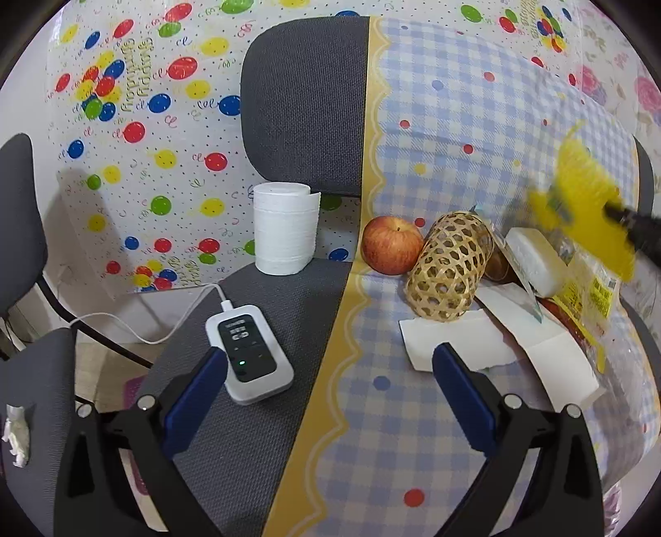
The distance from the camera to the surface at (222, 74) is 28.4 cm.
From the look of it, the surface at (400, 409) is 18.5 cm from the camera.
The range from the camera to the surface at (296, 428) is 17.5 cm.
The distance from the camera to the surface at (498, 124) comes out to 22.0 cm.
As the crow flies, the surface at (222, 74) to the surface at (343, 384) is 46.7 cm.
